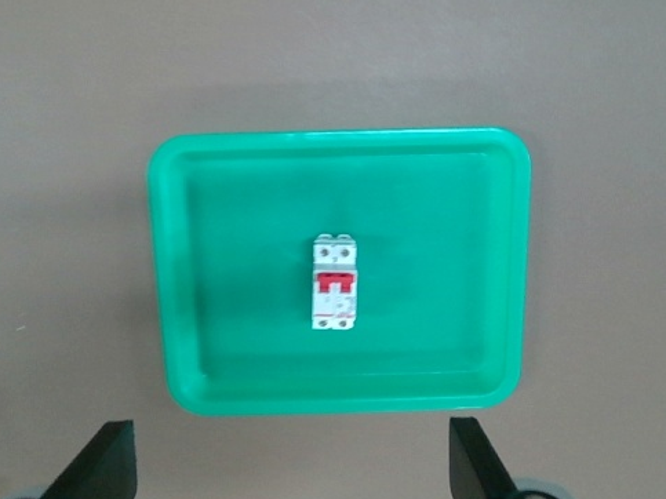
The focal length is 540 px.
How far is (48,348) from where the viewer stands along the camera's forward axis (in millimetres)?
519

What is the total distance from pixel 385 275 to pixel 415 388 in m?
0.114

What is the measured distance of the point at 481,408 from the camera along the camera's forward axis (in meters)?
0.540

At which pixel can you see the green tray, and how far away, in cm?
(181,370), 50.8 cm

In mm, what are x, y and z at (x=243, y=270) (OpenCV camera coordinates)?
(-85, 20, 505)

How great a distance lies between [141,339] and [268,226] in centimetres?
16.8

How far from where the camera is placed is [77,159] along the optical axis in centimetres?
47.7

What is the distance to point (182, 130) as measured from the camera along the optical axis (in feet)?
1.550

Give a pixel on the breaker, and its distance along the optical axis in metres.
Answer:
(335,283), 0.439 metres

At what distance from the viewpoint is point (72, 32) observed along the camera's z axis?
0.451 m

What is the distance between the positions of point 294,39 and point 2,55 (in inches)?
10.09

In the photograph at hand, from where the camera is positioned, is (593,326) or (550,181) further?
(593,326)

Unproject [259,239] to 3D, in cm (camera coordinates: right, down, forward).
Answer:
(-6.8, -1.0, 49.8)

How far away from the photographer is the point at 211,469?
0.552m

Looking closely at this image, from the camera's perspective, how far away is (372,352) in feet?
1.722

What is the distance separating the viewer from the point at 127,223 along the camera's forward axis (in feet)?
1.611

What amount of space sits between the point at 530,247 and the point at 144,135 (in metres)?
0.369

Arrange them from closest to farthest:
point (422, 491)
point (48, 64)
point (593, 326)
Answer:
1. point (48, 64)
2. point (593, 326)
3. point (422, 491)

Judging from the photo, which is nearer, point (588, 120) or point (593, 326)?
point (588, 120)
